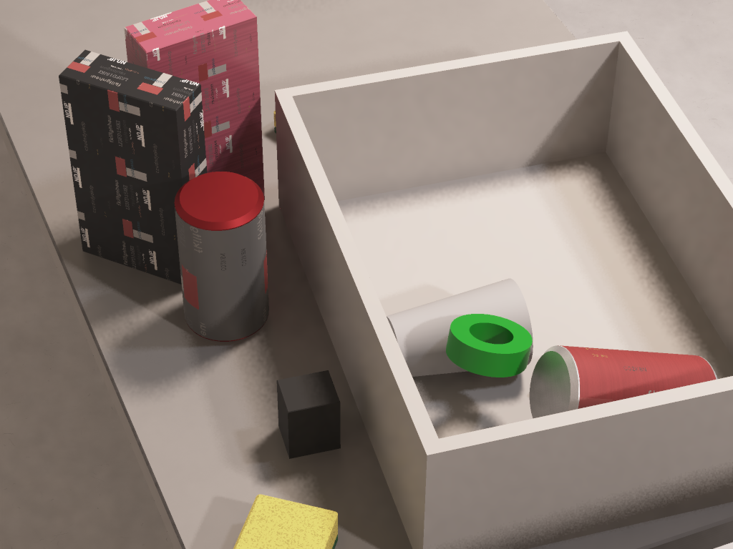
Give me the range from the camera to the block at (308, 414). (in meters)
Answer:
The camera is separated from the block at (308, 414) by 1.26m.
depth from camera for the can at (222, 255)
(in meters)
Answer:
The estimated depth of the can at (222, 255) from the camera is 1.31m.
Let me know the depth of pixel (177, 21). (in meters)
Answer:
In this image, the depth of pixel (177, 21) is roughly 1.36m.
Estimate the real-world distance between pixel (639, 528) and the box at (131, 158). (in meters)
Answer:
The distance of pixel (639, 528) from the box at (131, 158) is about 0.47m.
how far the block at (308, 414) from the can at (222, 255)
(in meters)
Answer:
The direct distance between the block at (308, 414) and the can at (222, 255) works out to 0.14m.
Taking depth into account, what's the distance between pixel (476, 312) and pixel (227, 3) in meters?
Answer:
The distance of pixel (476, 312) from pixel (227, 3) is about 0.31m.
